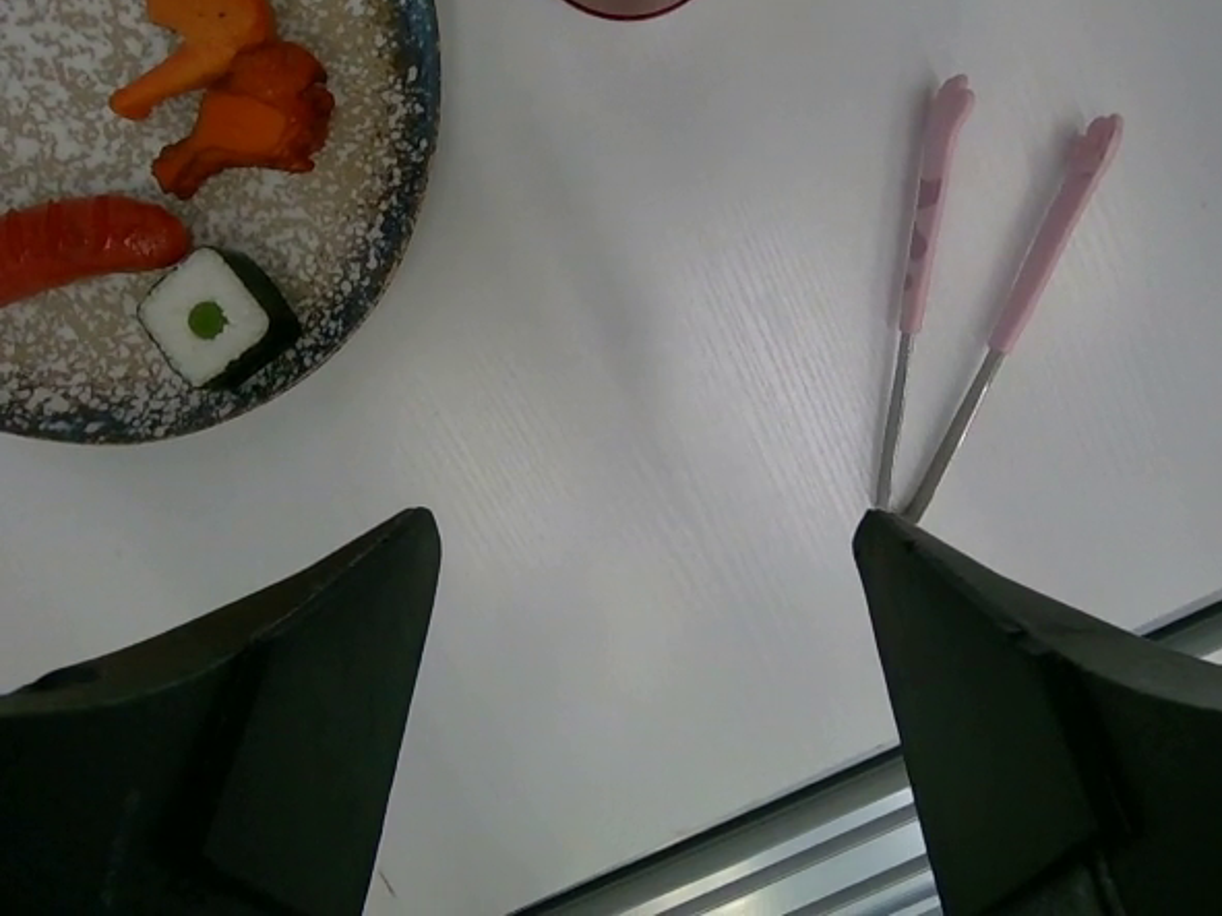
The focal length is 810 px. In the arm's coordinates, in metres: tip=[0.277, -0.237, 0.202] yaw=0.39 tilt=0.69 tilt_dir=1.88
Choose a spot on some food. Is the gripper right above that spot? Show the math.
Food: pixel (63, 242)
Where the gripper would land: (630, 391)
Offset right in the image ≈ -0.201 m
Offset up in the image ≈ 0.057 m
Image right, in the arm's axes = (cos(yaw), sin(yaw)) = (cos(0.39), sin(0.39)) = (0.925, 0.380)
Image up, in the arm's axes = (-sin(yaw), cos(yaw)) = (-0.380, 0.925)
Move = offset right * image right + offset up * image up = -0.201 * (0.925, 0.380) + 0.057 * (-0.380, 0.925) = (-0.208, -0.024) m
Target = tip + move = (0.277, -0.237) + (-0.208, -0.024) = (0.069, -0.261) m
Distance to move = sqrt((-0.208)^2 + (-0.024)^2) = 0.209 m
Lined up (within 0.02 m)? 0.209 >= 0.02, so no
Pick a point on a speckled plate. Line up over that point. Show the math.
Speckled plate: pixel (85, 377)
Where the gripper would land: (630, 391)
Offset right in the image ≈ -0.213 m
Offset up in the image ≈ 0.007 m
Image right, in the arm's axes = (cos(yaw), sin(yaw)) = (cos(0.39), sin(0.39)) = (0.925, 0.380)
Image up, in the arm's axes = (-sin(yaw), cos(yaw)) = (-0.380, 0.925)
Move = offset right * image right + offset up * image up = -0.213 * (0.925, 0.380) + 0.007 * (-0.380, 0.925) = (-0.200, -0.074) m
Target = tip + move = (0.277, -0.237) + (-0.200, -0.074) = (0.077, -0.311) m
Distance to move = sqrt((-0.200)^2 + (-0.074)^2) = 0.213 m
Lined up before moving (within 0.02 m)? 0.213 >= 0.02, so no
